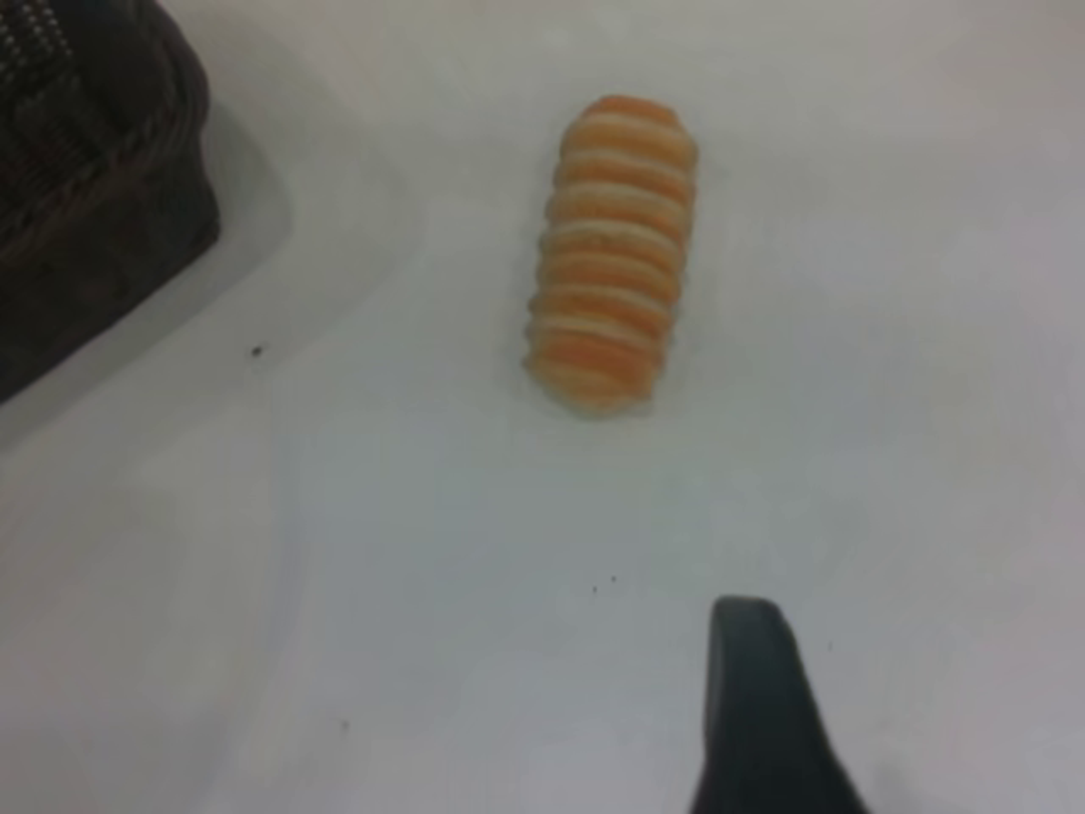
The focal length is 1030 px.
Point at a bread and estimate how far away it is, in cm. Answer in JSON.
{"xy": [611, 255], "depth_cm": 42.4}
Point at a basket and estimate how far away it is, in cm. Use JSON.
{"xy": [85, 187], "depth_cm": 39.9}
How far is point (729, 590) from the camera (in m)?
0.410
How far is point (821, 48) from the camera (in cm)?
49.9
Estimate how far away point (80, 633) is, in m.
0.432
